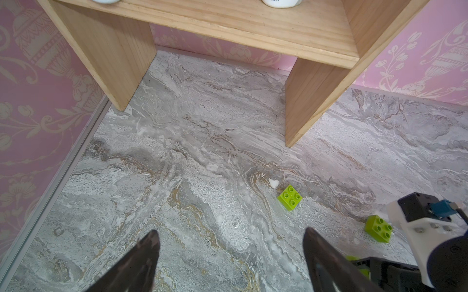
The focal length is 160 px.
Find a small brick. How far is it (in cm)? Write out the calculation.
Pixel: (290, 198)
Endpoints: (283, 205), (296, 191)
Apparent span = √((296 - 283)² + (205 - 191)²) = 19 px
Physical span ≈ 3.6 cm
Depth = focal length × physical span / apparent span = 160 × 3.6 / 19 = 30.3 cm
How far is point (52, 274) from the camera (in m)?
0.23
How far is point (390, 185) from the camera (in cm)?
36.8
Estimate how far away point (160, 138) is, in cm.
35.0
